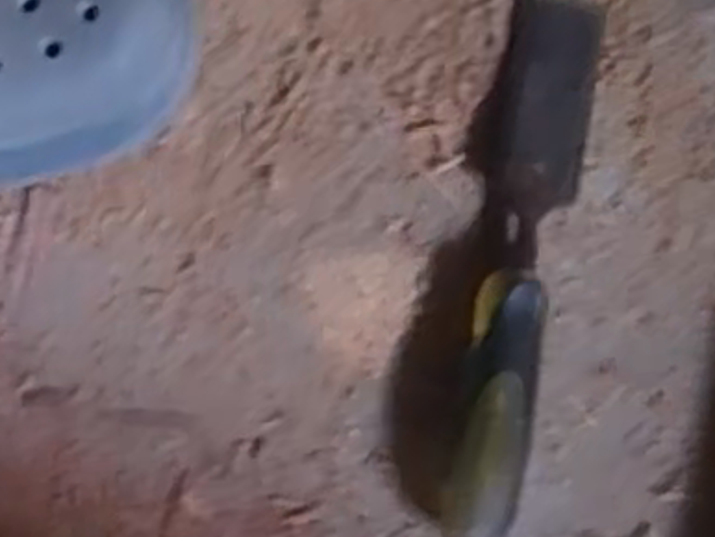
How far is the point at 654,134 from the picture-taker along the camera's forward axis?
0.565 m

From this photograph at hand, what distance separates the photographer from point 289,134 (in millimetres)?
573

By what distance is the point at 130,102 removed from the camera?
53.4 centimetres

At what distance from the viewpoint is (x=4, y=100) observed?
525 mm

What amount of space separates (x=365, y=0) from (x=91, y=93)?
13.1 cm

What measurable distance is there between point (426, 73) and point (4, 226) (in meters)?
0.193

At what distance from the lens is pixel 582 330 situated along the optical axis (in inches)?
21.49

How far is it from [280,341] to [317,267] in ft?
0.116

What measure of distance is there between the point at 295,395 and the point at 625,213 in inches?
6.30

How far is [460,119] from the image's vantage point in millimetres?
568

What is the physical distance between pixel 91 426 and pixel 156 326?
0.161 feet

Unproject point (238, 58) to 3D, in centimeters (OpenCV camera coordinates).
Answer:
(-5.2, -9.2, 58.2)

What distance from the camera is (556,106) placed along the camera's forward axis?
0.552 meters

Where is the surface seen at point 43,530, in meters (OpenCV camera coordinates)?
(-0.126, 0.106, 0.537)

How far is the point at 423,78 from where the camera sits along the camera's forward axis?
0.573 m

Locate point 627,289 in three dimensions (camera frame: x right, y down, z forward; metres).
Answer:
(0.114, 0.009, 0.550)

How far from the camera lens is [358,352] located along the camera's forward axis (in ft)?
1.807
